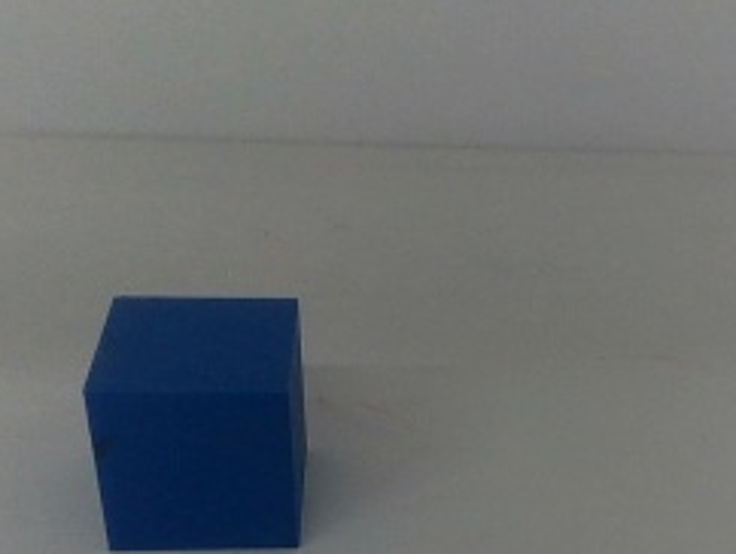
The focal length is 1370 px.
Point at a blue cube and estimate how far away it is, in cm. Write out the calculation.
Position in the image: (193, 394)
Edge pixels: (194, 299), (194, 546)
Apparent span = 546 - 299 = 247 px
Real span ≈ 6.9 cm
Depth = focal length * real span / apparent span = 1370 * 6.9 / 247 = 38.3 cm
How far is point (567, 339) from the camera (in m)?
0.498
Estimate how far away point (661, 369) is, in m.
0.485
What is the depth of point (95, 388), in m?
0.352
